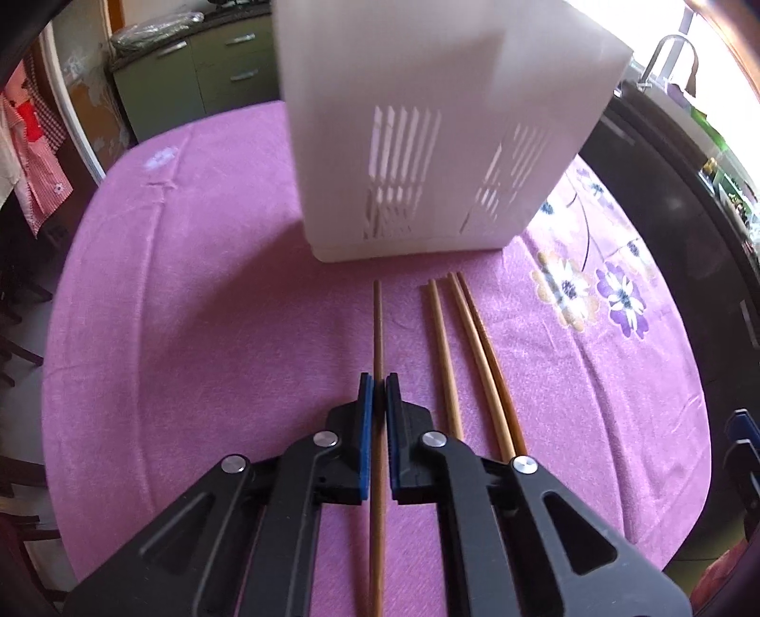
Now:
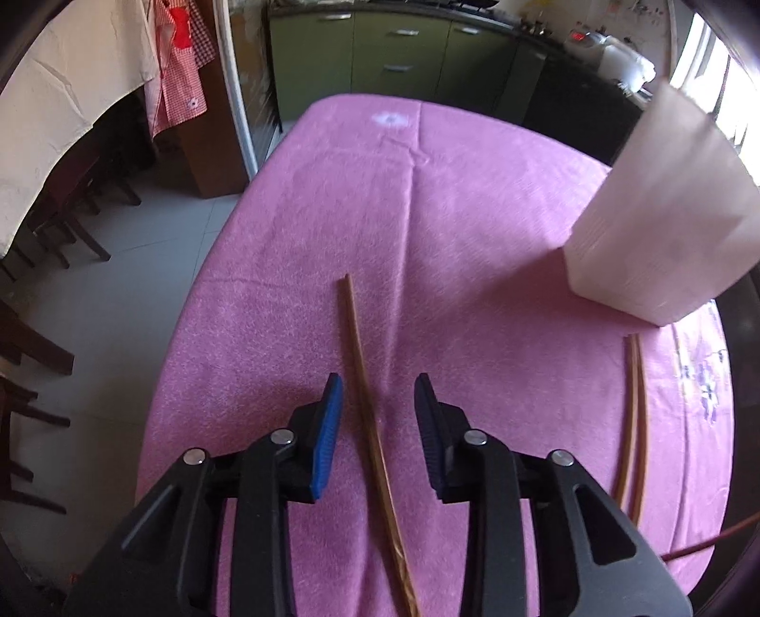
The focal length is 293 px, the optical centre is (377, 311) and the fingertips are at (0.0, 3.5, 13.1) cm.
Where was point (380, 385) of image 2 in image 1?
[134, 428]
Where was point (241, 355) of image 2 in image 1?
[69, 428]
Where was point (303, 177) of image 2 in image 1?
[86, 258]
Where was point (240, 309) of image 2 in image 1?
[62, 393]
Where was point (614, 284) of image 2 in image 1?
[346, 236]
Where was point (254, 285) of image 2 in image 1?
[65, 371]
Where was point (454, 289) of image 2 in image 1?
[175, 320]
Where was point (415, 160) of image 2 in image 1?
[166, 194]
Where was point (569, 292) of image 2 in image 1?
[316, 264]
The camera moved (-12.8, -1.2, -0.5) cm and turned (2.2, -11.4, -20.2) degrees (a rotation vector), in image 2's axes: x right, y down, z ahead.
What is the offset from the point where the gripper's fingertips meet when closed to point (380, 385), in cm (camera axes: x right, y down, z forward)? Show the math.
Match in image 1: (134, 428)
Lens distortion: too large to triangulate
Depth ≈ 14.0 cm
Right of the camera = (x − centre x) × depth / focal length = (380 − 377) × 14.0 / 293 = 0.1 cm
Down from the camera = (y − centre y) × depth / focal length = (385 − 311) × 14.0 / 293 = 3.5 cm
Offset = (right, down, depth) − fingertips = (0.1, 3.5, 14.0) − (0.0, 3.5, 13.1) = (0.1, 0.0, 0.9) cm
Is that point where the fingertips would close? maybe
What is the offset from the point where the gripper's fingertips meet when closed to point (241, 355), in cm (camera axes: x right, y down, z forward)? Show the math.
Match in image 1: (69, 428)
Lens distortion: too large to triangulate
Depth ≈ 14.1 cm
Right of the camera ≈ -7.1 cm
Down from the camera ≈ 2.3 cm
Offset = (right, down, depth) − fingertips = (-7.1, 2.3, 14.1) − (0.0, 3.5, 13.1) = (-7.1, -1.2, 1.0) cm
Is that point where the fingertips would close? no
